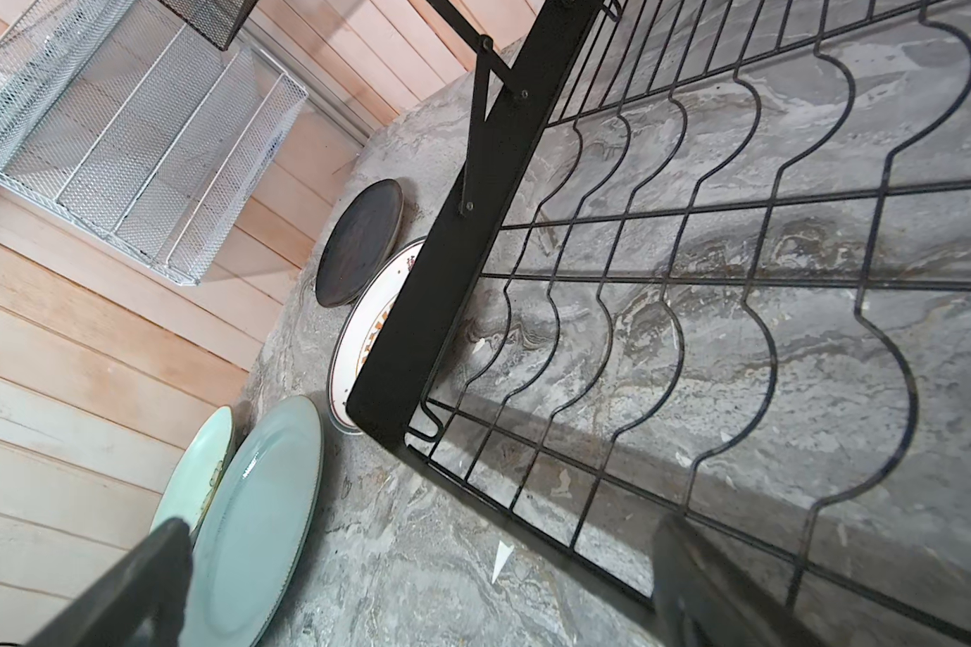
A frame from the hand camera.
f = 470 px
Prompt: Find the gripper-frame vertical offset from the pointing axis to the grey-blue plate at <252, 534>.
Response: down by 32.7 centimetres

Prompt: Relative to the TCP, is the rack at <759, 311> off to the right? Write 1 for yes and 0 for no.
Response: 1

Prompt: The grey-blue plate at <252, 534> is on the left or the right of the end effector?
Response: left

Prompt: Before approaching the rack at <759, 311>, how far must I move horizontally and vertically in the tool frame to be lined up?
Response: right by 15.3 centimetres, down by 2.0 centimetres

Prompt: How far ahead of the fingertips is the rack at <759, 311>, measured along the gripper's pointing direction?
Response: 11.6 centimetres

